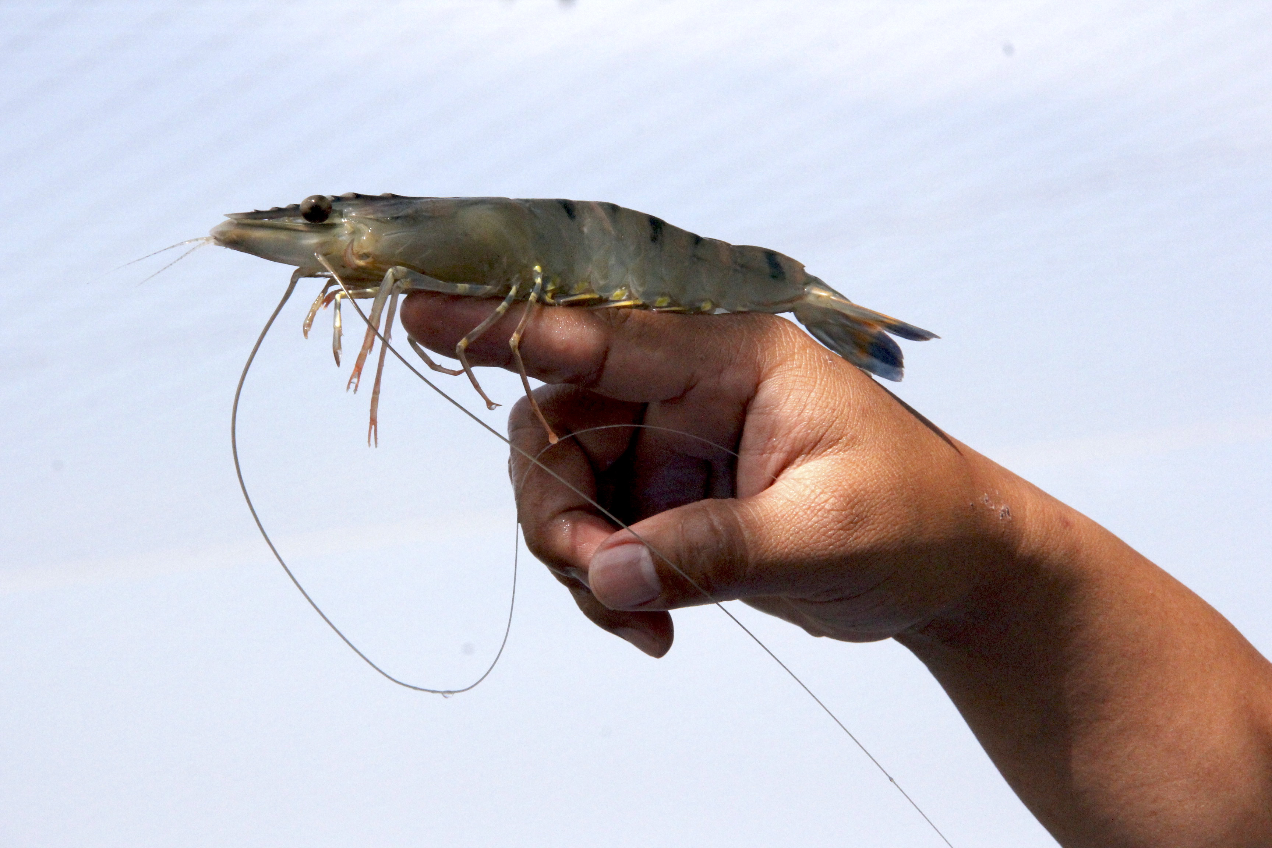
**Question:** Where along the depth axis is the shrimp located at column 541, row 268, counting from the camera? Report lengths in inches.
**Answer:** 15.1

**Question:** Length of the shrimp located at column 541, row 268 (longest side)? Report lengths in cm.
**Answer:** 20.5

